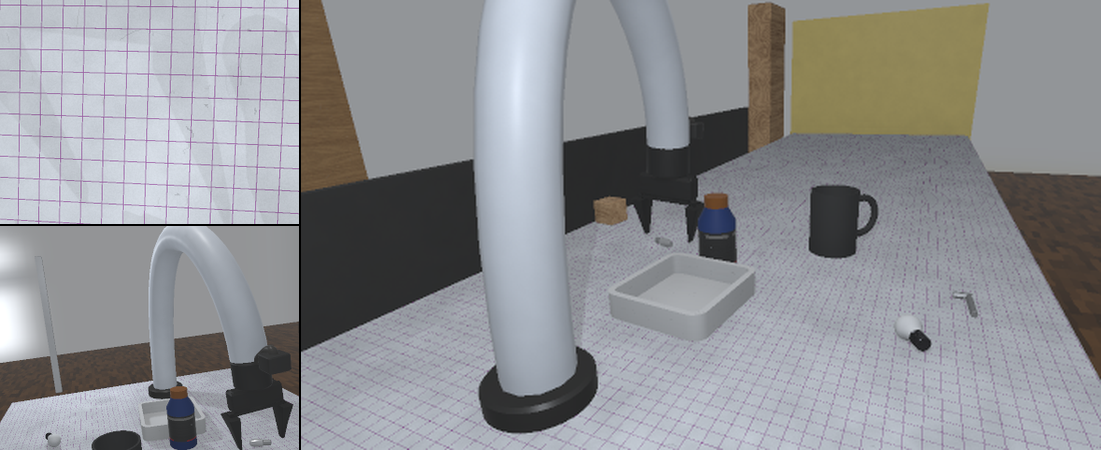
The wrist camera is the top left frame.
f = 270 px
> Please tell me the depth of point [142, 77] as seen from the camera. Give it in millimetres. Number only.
153
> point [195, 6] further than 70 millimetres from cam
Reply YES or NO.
YES
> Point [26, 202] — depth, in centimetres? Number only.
16.4
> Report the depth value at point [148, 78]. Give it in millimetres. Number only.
153
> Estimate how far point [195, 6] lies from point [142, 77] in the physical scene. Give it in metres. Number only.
0.049
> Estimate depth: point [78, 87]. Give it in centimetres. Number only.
15.9
